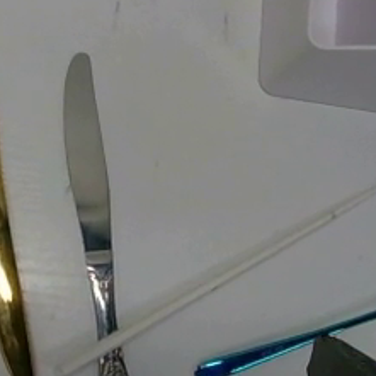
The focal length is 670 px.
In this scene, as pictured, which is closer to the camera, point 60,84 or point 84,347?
point 84,347

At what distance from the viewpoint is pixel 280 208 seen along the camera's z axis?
392 mm

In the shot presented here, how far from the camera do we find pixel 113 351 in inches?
13.72

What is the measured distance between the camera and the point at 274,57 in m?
0.382

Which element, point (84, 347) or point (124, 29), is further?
point (124, 29)

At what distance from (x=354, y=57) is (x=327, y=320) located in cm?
14.8

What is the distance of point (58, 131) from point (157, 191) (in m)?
0.063

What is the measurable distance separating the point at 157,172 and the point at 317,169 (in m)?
0.097

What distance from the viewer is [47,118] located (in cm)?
36.6

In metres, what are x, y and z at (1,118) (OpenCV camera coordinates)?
(-0.100, -0.037, 0.360)

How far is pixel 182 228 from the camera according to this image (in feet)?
1.230

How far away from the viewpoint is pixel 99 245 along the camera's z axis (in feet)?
1.181

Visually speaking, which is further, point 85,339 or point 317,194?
point 317,194

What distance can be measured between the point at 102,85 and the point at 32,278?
113 millimetres

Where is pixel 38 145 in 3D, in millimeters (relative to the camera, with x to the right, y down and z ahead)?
(-81, -22, 362)

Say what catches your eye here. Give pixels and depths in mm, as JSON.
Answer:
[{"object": "silver knife", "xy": [91, 225], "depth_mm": 361}, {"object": "iridescent spoon", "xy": [358, 318], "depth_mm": 390}]

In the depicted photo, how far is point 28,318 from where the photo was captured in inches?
13.50

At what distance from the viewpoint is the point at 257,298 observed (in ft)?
1.242
